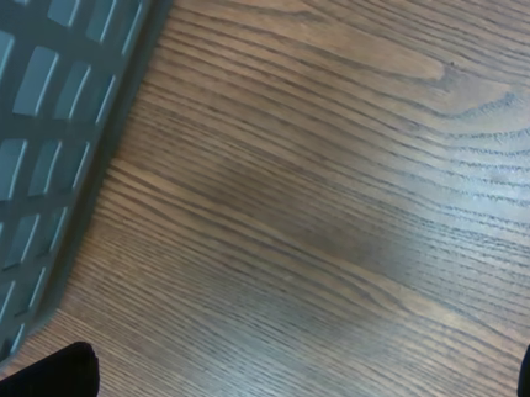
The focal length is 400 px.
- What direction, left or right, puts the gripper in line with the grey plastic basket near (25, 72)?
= left
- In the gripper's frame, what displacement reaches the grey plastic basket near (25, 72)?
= 10.0 cm to the left, 5.8 cm up and 8.3 cm forward.
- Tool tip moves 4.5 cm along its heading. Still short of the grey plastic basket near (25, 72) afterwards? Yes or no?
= Yes.
